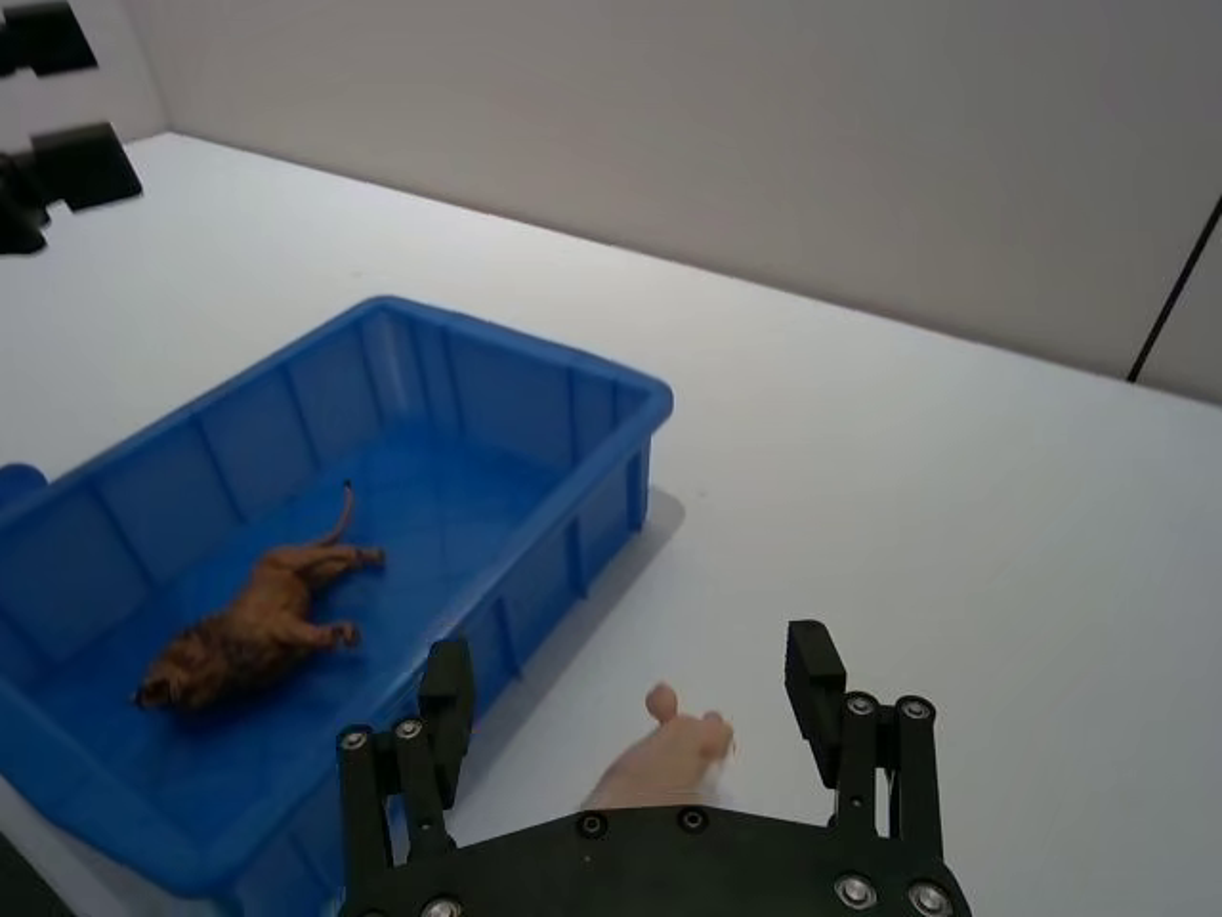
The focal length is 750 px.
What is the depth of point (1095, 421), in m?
0.418
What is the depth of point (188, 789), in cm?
26.3
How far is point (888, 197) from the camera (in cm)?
47.1
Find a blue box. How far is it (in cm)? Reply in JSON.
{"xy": [489, 447], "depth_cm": 40.3}
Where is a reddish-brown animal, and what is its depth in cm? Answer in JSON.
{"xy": [243, 648], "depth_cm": 26.9}
